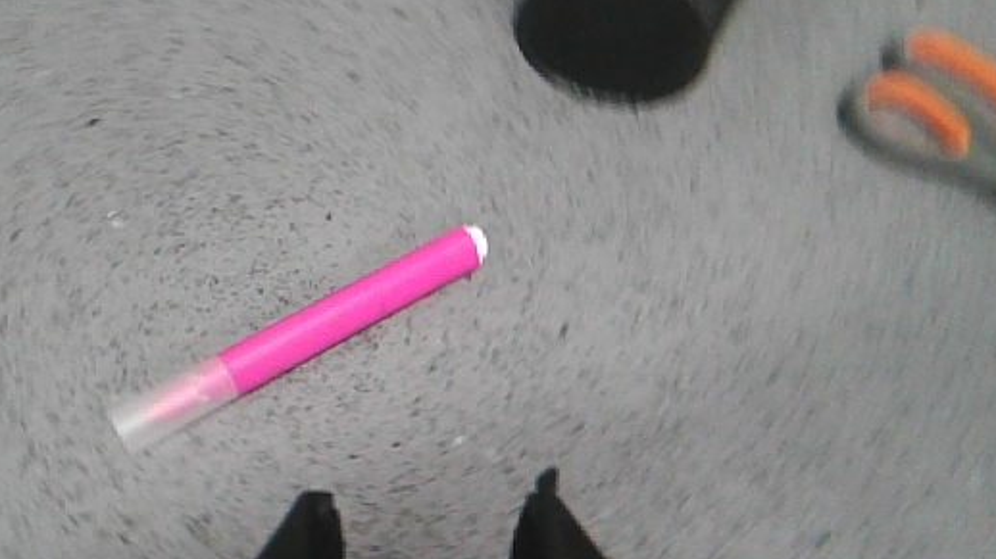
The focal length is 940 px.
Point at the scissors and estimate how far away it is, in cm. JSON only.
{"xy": [975, 118], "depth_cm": 39.5}
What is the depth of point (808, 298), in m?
0.341
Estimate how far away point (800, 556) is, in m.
0.292
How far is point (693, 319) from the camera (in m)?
0.331
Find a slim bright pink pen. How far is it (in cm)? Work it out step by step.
Pixel: (291, 340)
Endpoints: (118, 433), (483, 239)
Size in the image = sqrt((483 - 118)^2 + (433 - 239)^2) = 413 px
Actual size: about 13.2 cm
Depth = focal length * actual size / size in the image = 940 * 13.2 / 413 = 30.0 cm
